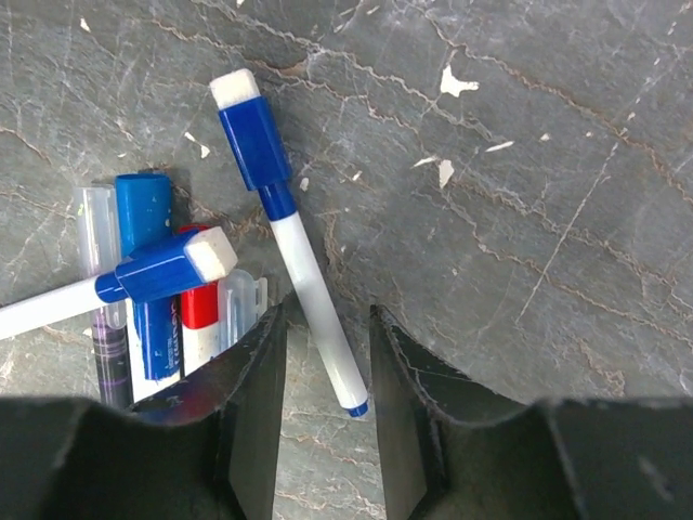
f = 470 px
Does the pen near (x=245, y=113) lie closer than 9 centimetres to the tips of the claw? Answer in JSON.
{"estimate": true}
